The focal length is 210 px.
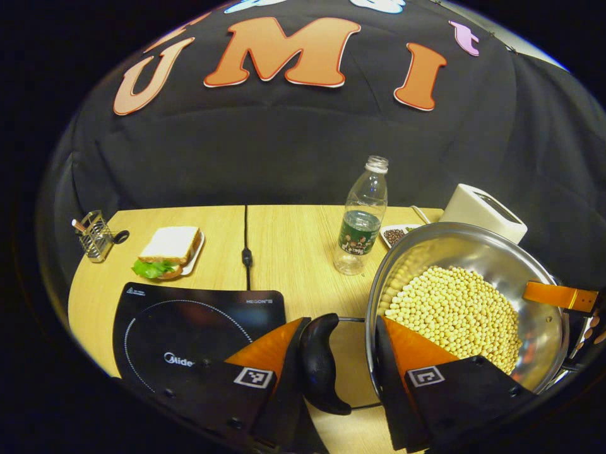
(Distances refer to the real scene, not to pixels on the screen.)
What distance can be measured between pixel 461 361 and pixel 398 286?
141mm

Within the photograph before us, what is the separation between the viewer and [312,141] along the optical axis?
0.482m

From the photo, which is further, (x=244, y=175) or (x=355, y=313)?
(x=244, y=175)

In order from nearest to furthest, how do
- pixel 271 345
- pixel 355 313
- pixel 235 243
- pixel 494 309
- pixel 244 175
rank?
pixel 271 345
pixel 494 309
pixel 355 313
pixel 235 243
pixel 244 175

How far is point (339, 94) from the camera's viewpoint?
1.280 ft

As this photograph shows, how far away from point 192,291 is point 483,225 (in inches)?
20.41

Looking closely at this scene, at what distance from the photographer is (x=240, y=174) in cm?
51.4

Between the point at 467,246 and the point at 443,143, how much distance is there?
0.524 metres

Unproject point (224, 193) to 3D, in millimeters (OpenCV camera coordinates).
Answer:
(-233, -108, 553)

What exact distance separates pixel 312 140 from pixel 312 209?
0.207m

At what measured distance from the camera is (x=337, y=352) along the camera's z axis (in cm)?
22.2

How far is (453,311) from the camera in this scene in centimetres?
16.0

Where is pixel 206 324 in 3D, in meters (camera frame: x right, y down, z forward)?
(-0.128, 0.135, 0.205)

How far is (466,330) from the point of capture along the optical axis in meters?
0.135

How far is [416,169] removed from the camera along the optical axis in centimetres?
56.9

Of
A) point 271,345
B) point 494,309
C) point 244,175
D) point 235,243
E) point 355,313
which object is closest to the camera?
point 271,345

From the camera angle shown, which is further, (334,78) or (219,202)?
(219,202)

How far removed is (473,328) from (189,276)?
428 mm

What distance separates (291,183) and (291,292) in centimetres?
36.3

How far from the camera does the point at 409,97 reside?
1.261 ft

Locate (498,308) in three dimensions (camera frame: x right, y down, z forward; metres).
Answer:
(0.242, 0.123, 0.143)

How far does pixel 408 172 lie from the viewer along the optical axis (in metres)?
0.577

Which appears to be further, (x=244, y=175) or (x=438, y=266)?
(x=244, y=175)
